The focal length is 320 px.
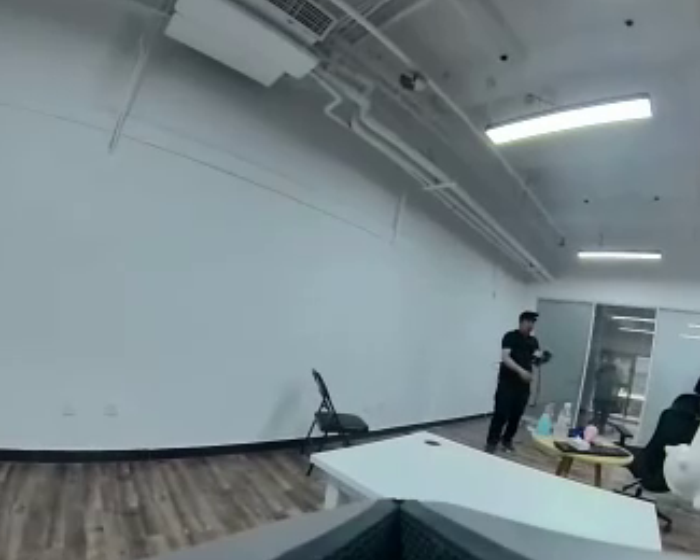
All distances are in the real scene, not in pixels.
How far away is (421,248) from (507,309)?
2596mm

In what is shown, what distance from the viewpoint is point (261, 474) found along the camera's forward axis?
209.6cm

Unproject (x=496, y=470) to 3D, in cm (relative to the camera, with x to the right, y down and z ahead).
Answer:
(47.3, 62.0, 87.8)

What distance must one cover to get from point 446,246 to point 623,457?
3340mm

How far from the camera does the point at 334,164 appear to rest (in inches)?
123.73

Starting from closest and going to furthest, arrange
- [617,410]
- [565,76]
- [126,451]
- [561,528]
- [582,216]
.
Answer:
1. [561,528]
2. [126,451]
3. [565,76]
4. [617,410]
5. [582,216]

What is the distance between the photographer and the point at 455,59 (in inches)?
107.49

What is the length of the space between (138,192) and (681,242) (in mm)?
7040

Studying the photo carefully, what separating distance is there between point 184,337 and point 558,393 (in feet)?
19.022

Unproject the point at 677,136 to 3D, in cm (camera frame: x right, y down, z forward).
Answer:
(335.1, -173.3, 240.5)

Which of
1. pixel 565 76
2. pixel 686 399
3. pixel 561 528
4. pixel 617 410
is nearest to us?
pixel 561 528

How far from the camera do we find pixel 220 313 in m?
2.427

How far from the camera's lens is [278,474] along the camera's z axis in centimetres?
213.4

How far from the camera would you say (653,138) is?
262.7 centimetres

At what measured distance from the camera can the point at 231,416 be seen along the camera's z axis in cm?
240.2

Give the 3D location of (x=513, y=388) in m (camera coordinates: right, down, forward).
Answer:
(1.667, 1.086, 2.926)

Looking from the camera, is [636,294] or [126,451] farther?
[636,294]

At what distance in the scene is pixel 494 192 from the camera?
457.5 centimetres

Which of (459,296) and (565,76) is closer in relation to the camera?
(565,76)

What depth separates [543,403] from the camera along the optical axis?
16.448 feet

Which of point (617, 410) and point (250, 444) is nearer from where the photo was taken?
point (250, 444)

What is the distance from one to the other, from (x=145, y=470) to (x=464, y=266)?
4292 millimetres

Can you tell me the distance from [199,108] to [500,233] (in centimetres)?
360.3
